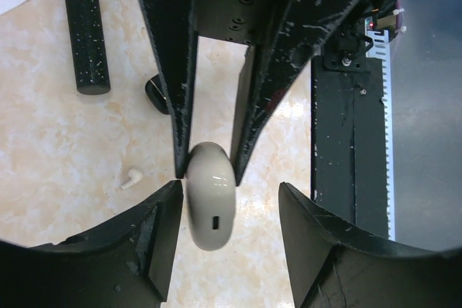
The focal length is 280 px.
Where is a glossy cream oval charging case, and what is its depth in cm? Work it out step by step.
Pixel: (209, 171)
Endpoints: (209, 142), (212, 250)
Apparent span = √((212 − 209)² + (250 − 142)²) = 108 px
Real span ≈ 5.3 cm
Distance from the camera = focal length × real span ÷ apparent span = 280 × 5.3 ÷ 108 = 13.7 cm
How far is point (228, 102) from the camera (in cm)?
39.2
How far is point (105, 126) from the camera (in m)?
0.36
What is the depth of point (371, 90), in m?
0.43
